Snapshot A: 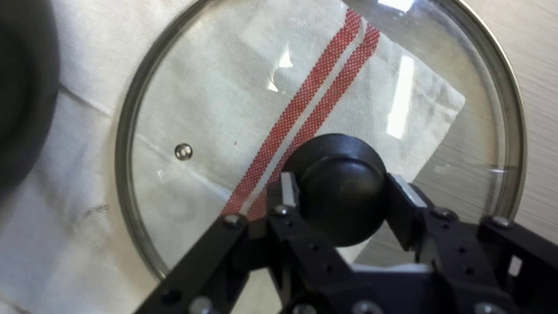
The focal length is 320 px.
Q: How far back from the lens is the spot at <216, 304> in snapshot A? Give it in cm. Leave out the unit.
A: 9.3
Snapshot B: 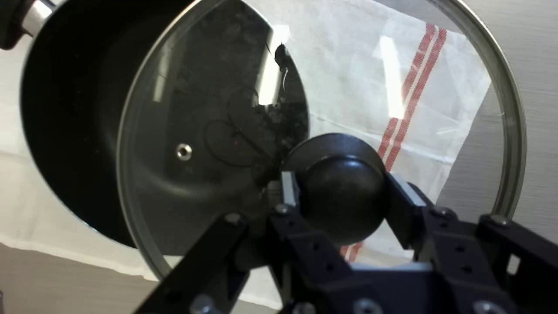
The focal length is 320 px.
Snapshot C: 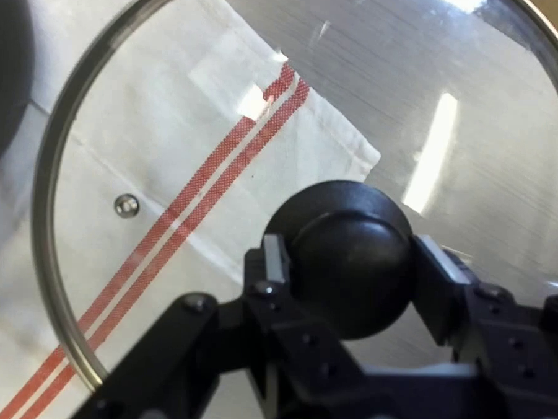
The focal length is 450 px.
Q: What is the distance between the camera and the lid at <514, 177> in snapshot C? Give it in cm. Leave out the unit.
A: 32.1
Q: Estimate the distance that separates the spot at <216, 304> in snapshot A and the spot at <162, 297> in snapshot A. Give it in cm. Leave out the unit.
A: 1.7
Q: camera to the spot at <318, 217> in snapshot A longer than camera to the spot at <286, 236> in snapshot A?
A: Yep.
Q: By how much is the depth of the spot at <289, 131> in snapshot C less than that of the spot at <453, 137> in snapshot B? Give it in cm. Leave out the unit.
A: 6.8
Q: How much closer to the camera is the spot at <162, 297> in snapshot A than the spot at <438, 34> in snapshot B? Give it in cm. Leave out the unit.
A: 26.3
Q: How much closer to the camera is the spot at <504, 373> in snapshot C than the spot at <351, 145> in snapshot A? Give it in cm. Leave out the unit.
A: 7.6
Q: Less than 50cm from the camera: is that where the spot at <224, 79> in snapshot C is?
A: Yep.
